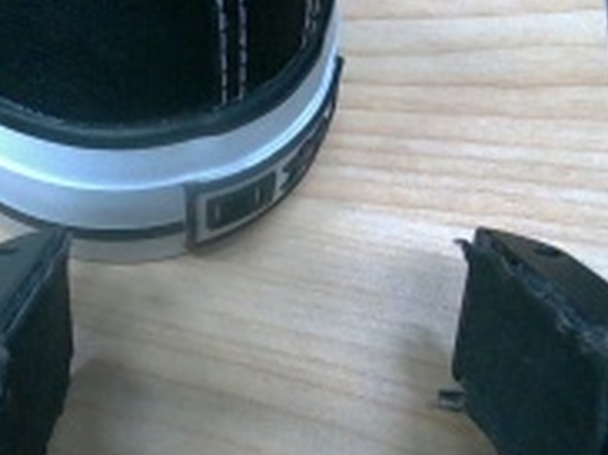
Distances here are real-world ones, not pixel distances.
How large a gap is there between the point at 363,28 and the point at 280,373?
0.250 ft

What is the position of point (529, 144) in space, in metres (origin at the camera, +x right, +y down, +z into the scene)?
(0.041, -0.015, 0.141)

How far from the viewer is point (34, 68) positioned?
85mm

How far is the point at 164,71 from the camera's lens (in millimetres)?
86

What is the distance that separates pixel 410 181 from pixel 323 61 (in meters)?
0.033

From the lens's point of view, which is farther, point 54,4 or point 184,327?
point 184,327

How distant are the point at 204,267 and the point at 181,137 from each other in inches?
1.31

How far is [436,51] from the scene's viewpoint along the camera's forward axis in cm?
15.1

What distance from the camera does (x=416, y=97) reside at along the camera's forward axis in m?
0.144

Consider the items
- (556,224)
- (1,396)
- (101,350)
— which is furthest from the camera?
(556,224)

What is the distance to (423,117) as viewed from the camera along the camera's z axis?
142 mm

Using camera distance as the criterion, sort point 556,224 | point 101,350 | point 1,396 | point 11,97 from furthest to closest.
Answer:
point 556,224 → point 101,350 → point 11,97 → point 1,396

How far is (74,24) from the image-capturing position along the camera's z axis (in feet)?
0.262

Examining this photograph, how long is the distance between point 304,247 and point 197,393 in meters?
0.031

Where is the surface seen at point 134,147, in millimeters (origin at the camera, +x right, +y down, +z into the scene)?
(-22, -10, 92)

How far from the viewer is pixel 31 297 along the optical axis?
7.3 cm

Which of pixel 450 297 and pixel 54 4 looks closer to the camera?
pixel 54 4

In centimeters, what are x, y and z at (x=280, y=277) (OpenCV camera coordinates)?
(-0.4, 0.8, 12.2)

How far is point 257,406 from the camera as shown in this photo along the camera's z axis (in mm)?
111

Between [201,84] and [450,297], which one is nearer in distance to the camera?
[201,84]

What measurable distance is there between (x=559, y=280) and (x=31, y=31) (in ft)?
0.217

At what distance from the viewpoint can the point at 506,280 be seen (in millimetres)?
88
